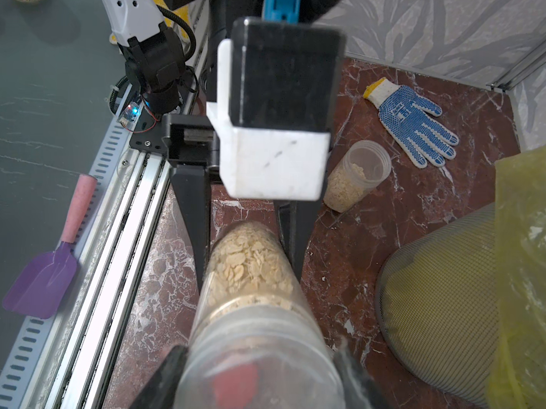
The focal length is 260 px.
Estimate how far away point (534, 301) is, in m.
0.176
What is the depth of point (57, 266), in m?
0.383
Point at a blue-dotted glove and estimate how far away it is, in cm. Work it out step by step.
Location: (419, 134)
Opposite edges: (381, 79), (444, 157)
Size in pixels = √((444 - 381)² + (157 - 79)²) = 100 px
Real size ≈ 20.4 cm
Distance = focal length · real size / size in pixels = 260 · 20.4 / 100 = 53.0 cm
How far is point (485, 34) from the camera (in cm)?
58.3
